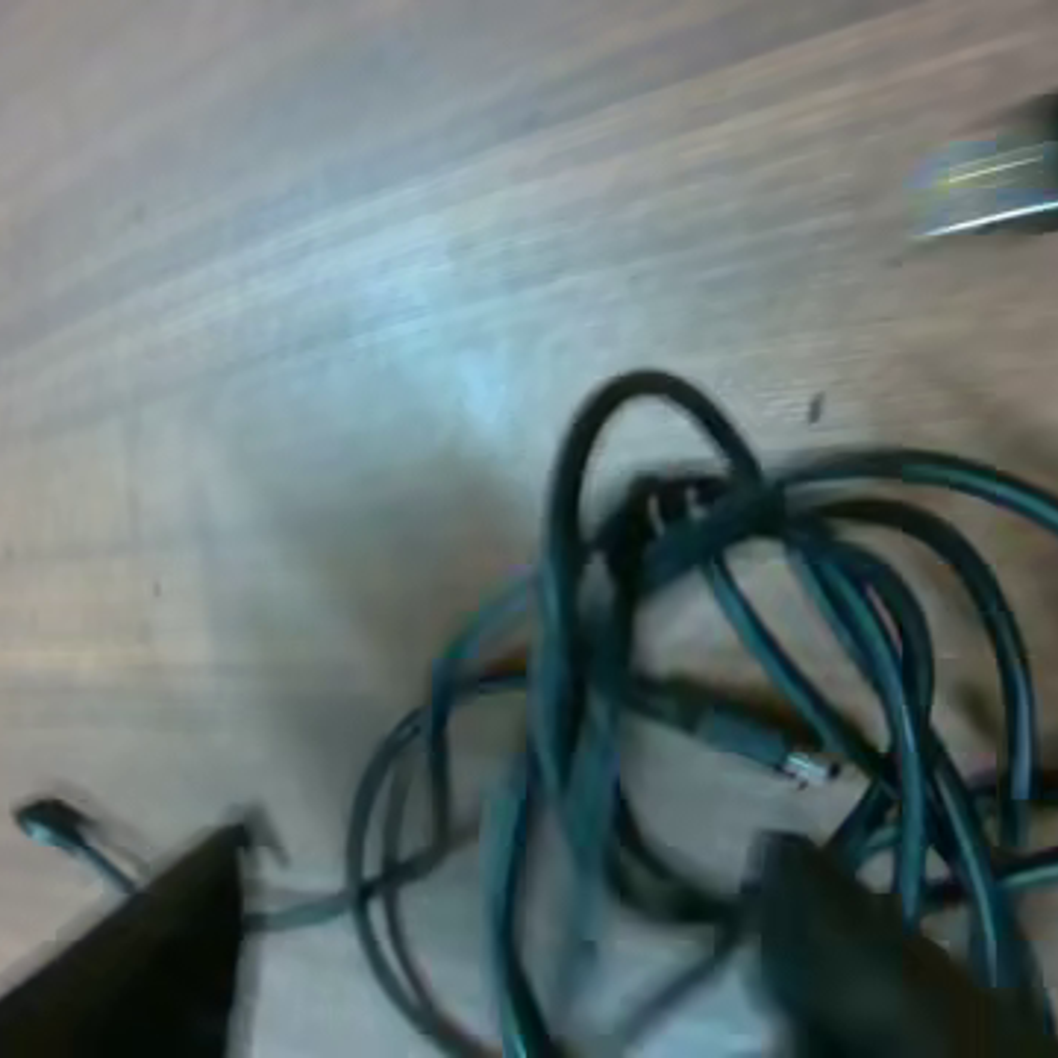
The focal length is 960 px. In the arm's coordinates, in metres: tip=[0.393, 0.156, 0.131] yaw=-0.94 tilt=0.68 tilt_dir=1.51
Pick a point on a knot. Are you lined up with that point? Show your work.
Knot: at (765, 648)
Spot straight below the gripper: (853, 673)
Offset right in the picture ~ -0.019 m
Offset up in the picture ~ 0.004 m
Picture right, in the arm's axes = (cos(yaw), sin(yaw)) = (cos(-0.94), sin(-0.94)) = (0.590, -0.808)
Picture up, in the arm's axes = (-sin(yaw), cos(yaw)) = (0.808, 0.590)
Move = offset right * picture right + offset up * picture up = -0.019 * (0.590, -0.808) + 0.004 * (0.808, 0.590) = (-0.008, 0.018) m
New position = tip + move = (0.393, 0.156) + (-0.008, 0.018) = (0.385, 0.174) m
Length of the move = sqrt((-0.008)**2 + 0.018**2) = 0.01970 m
Lined up (within 0.02 m)? 0.01970 < 0.02, so yes
